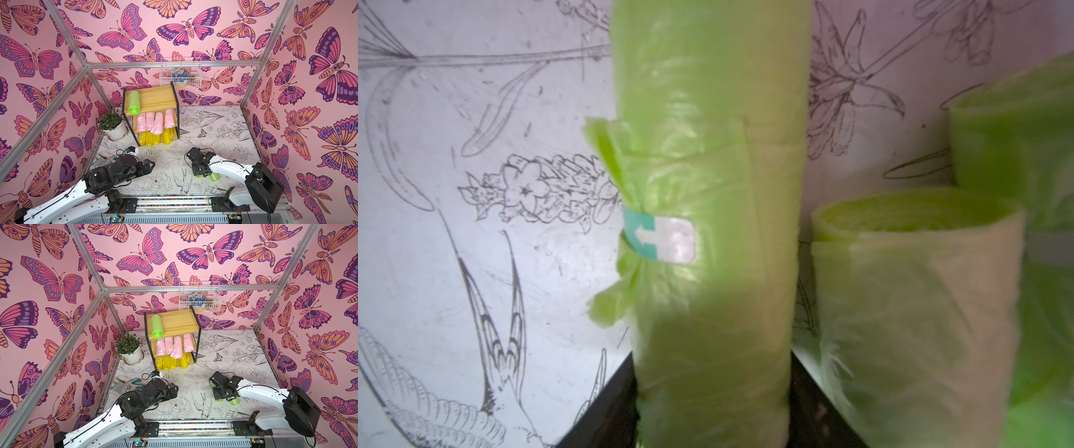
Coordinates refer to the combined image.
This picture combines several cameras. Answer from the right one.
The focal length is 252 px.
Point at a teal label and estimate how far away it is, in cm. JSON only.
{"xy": [659, 242], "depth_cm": 5.9}
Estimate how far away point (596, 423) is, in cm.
6.2
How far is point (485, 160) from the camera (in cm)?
9.6
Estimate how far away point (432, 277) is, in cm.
10.6
